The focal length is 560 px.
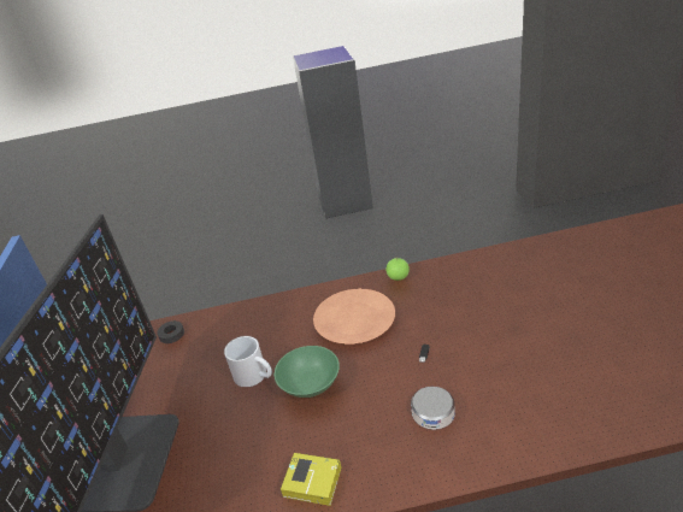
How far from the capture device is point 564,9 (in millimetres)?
2427

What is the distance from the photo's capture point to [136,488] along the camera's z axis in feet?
3.50

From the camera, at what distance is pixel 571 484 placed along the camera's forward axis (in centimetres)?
171.1

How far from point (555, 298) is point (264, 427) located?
2.445 ft

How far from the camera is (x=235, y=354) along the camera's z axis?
4.216ft

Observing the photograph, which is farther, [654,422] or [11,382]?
[654,422]

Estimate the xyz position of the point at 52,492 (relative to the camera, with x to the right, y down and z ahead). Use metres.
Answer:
(-0.460, 0.376, 0.884)

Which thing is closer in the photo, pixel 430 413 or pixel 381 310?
pixel 430 413

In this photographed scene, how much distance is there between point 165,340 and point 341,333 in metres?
0.45

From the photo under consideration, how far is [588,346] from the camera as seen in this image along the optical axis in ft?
4.01

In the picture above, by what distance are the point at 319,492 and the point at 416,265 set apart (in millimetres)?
714

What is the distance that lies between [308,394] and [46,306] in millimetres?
526

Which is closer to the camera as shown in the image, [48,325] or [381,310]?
[48,325]

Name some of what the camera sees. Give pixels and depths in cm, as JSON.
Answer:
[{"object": "can", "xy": [433, 407], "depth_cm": 110.0}, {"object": "mug", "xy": [249, 366], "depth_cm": 122.7}, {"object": "plate", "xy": [354, 316], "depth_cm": 139.8}]

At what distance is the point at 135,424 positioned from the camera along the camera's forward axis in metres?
1.20

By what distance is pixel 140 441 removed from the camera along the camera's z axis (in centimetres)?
115.8

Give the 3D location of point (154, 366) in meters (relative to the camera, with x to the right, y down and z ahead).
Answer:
(-0.453, 0.269, 1.351)

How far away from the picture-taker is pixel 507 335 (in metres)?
1.28
